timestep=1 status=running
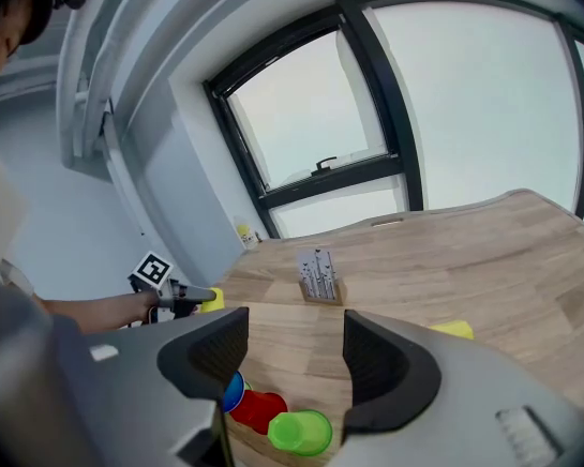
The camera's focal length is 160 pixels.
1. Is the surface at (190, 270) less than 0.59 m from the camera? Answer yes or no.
no
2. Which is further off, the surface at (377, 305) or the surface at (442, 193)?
the surface at (442, 193)
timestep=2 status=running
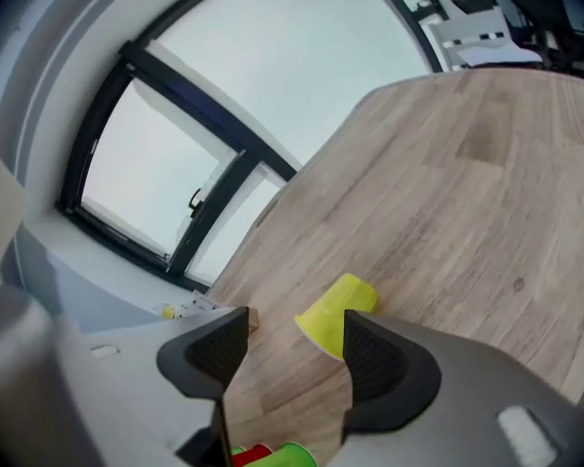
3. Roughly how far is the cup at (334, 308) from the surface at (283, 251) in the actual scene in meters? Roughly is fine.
0.24 m
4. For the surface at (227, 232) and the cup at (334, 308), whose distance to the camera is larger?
the surface at (227, 232)
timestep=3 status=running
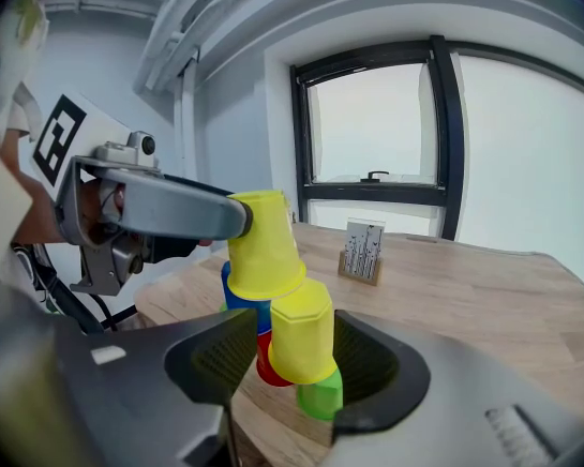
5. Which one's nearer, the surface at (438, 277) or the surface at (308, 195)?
the surface at (438, 277)
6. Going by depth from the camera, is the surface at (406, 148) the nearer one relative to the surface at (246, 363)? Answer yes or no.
no
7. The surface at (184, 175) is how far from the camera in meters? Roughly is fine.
1.06 m
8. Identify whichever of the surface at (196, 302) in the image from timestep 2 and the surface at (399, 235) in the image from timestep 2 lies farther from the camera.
the surface at (196, 302) in the image from timestep 2
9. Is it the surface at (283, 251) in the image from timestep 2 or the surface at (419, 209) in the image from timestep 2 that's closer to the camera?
the surface at (419, 209) in the image from timestep 2
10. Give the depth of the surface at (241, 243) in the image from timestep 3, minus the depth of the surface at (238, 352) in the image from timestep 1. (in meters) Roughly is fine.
0.03 m
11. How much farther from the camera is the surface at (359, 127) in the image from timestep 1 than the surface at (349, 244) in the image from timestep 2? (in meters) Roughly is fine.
0.46 m
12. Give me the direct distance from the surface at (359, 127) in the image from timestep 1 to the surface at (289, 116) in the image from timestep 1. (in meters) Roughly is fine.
0.40 m
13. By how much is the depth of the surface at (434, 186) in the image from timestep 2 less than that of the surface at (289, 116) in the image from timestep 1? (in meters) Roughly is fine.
0.62 m
